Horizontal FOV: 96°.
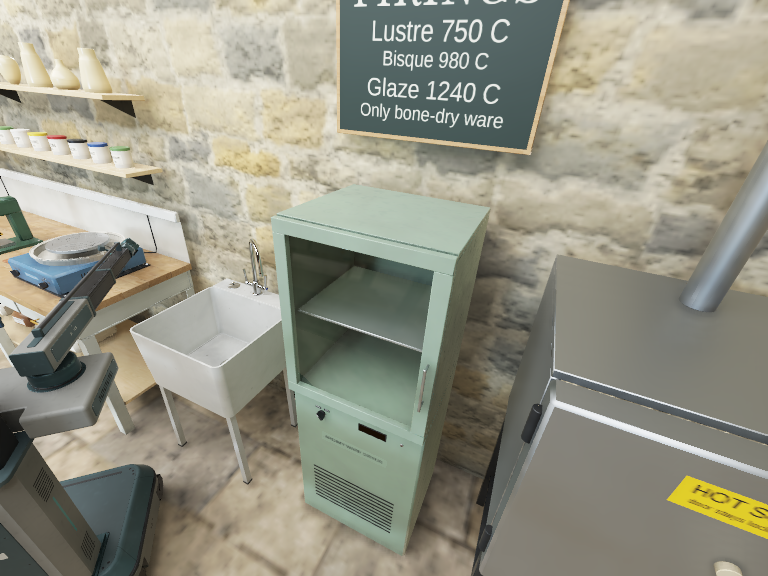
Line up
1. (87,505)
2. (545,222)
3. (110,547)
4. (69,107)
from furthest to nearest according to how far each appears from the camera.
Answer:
(69,107)
(87,505)
(110,547)
(545,222)

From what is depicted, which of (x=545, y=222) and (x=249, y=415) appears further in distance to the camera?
(x=249, y=415)

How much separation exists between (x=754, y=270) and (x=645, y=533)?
930 millimetres

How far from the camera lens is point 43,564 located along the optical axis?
3.634ft

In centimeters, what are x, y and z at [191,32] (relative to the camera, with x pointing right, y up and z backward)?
(-84.3, 111.9, -150.2)

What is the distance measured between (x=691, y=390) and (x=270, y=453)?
201.8cm

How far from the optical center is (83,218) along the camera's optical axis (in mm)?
2453

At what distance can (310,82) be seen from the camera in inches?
54.34

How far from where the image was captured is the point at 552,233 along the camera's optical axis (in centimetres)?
124.8

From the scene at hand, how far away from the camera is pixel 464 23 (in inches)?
40.91

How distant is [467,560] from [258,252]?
175.9 centimetres

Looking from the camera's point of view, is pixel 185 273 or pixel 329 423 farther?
pixel 185 273

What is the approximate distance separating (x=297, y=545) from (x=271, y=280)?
1334 mm

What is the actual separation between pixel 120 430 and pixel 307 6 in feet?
8.030

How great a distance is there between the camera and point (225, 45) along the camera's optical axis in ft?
4.819

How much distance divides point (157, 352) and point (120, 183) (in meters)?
1.306

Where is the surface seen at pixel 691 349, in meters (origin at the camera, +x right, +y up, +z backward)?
(0.666, -0.133, -0.743)

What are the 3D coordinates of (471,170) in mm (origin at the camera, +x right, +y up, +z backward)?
(324, 434, -1268)

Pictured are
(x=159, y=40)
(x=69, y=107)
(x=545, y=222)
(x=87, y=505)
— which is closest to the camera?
(x=545, y=222)

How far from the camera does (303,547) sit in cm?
161.7

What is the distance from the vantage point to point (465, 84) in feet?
3.630

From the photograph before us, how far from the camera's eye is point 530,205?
123.2 cm

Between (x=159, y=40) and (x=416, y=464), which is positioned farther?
(x=159, y=40)
